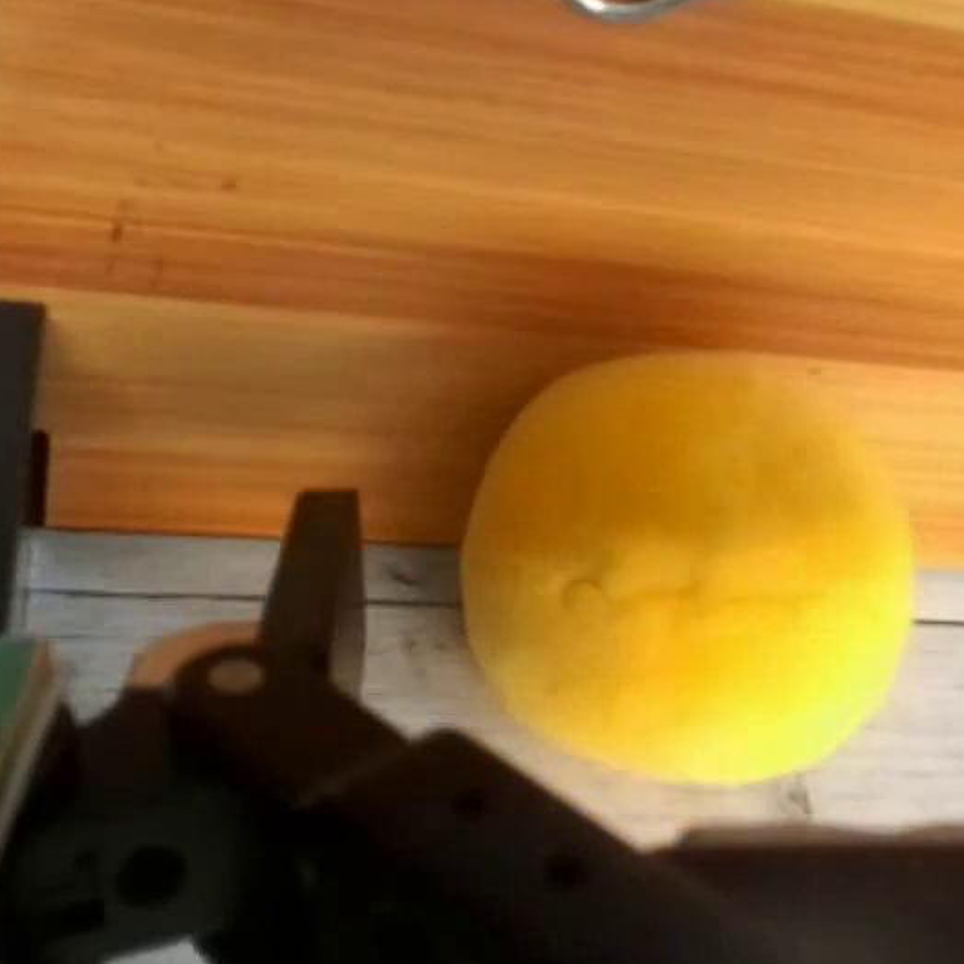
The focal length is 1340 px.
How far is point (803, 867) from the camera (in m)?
0.09
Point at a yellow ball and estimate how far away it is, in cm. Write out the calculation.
Pixel: (688, 542)
Edge pixels: (461, 568), (910, 568)
Apparent span = 910 - 461 = 449 px
True span ≈ 6.5 cm
Distance from the camera = focal length * true span / apparent span = 1340 * 6.5 / 449 = 19.4 cm
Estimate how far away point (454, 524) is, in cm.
22.6
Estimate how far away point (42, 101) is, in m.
0.17
